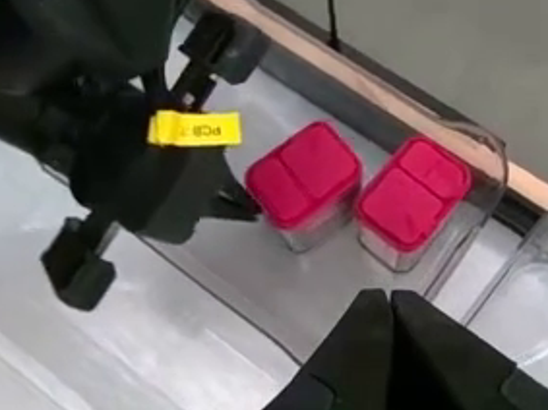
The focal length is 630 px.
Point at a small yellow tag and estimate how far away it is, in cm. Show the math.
Position in the image: (190, 132)
Opposite edges: (150, 127), (241, 130)
Size in pixels = sqrt((241 - 150)^2 + (130 - 127)^2) = 91 px
Actual size: about 4.0 cm
Depth = focal length * actual size / size in pixels = 630 * 4.0 / 91 = 27.7 cm
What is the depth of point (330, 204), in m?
0.382
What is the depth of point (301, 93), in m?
0.490
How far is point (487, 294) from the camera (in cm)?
44.0
